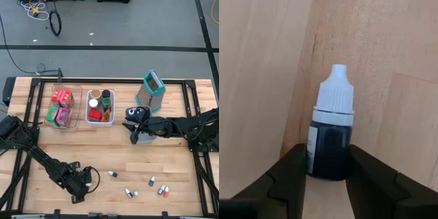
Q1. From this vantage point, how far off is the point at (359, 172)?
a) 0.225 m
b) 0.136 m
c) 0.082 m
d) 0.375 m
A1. c

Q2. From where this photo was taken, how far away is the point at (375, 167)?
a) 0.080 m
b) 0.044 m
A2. a

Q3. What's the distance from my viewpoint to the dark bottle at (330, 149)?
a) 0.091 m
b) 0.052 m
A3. a

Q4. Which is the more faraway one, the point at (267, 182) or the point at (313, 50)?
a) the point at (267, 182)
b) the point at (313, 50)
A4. b

